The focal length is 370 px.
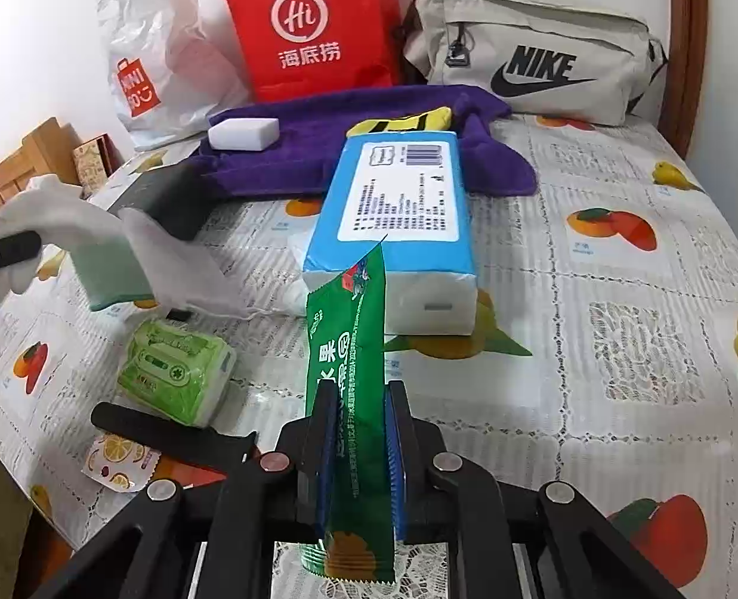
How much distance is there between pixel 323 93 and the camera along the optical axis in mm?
484

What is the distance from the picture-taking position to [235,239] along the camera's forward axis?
0.310m

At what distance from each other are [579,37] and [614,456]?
1.568 ft

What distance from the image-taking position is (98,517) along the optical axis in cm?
15.0

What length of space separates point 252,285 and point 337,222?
3.90 inches

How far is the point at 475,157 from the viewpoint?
28.5 cm

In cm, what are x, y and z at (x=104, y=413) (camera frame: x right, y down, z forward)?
(-18.4, 8.0, 19.9)

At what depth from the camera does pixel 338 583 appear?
0.131m

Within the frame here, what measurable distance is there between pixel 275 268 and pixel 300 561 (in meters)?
0.205

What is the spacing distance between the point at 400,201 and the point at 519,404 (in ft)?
0.432

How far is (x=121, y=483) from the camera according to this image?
0.539 feet

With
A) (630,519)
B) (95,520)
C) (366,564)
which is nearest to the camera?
(366,564)

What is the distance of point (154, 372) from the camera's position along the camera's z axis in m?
0.190

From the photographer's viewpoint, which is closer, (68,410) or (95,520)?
(95,520)

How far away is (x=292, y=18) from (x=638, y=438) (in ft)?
1.933

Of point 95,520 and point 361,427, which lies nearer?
point 361,427

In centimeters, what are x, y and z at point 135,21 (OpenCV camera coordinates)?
(-34.9, -41.9, 34.6)

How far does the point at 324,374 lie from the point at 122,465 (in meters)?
0.165

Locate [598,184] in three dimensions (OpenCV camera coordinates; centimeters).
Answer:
(22.6, -11.3, 29.8)

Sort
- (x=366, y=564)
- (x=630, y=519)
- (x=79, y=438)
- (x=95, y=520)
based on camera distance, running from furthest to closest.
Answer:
(x=79, y=438)
(x=95, y=520)
(x=630, y=519)
(x=366, y=564)

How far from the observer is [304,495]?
0.220 ft

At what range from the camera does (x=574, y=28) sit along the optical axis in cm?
32.2

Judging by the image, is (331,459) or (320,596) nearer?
(331,459)
